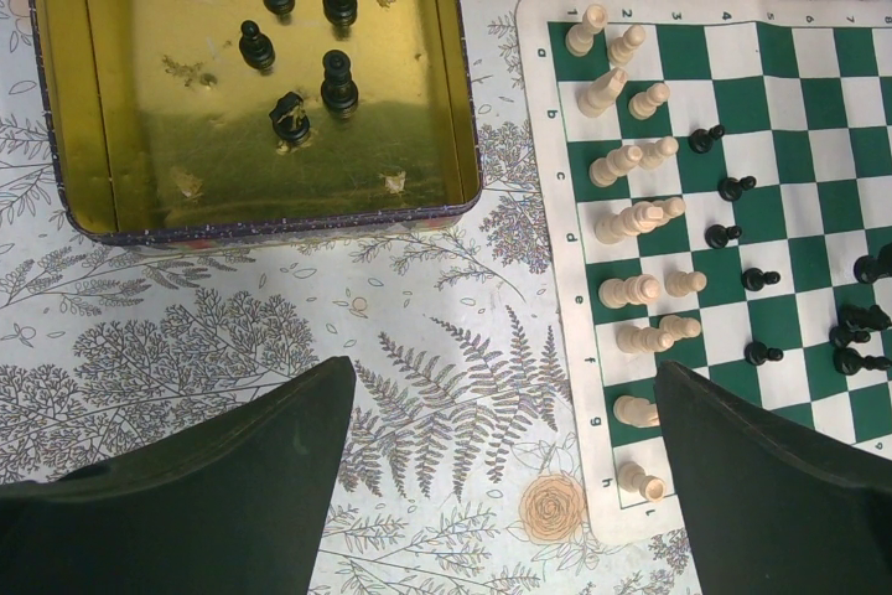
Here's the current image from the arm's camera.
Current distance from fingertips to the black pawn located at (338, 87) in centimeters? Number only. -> 18.7
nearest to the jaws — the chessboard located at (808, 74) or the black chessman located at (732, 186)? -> black chessman
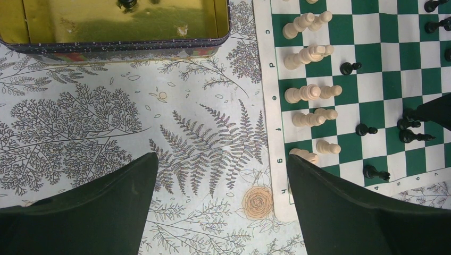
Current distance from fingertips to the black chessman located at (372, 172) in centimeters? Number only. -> 23.7
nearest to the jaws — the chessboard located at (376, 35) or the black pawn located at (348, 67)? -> black pawn
